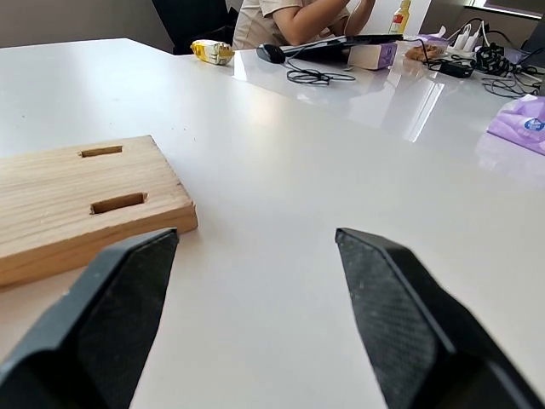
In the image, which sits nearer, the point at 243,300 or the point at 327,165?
the point at 243,300

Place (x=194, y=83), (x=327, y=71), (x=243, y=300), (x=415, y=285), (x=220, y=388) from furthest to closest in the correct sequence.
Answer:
(x=327, y=71)
(x=194, y=83)
(x=243, y=300)
(x=220, y=388)
(x=415, y=285)

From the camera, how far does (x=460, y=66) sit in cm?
79.1

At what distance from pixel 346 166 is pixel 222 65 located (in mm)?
498

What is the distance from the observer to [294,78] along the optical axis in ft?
1.98

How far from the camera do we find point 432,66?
2.810ft

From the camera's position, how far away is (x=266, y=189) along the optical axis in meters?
0.27

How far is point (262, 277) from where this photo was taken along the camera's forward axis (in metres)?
0.19

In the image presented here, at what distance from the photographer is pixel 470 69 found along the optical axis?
78.7cm

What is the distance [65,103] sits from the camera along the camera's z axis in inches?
15.21

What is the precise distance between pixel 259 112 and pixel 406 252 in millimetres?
409

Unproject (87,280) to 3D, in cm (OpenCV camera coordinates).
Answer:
(-4.3, 1.5, 6.2)

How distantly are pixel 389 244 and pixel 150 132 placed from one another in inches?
13.69

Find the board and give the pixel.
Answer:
(77, 191)

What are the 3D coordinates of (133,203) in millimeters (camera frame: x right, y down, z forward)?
(-106, -12, 203)

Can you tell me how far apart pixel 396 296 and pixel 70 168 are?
0.26 m

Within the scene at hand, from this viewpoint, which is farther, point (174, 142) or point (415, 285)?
point (174, 142)

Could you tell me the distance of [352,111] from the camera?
47.4 cm
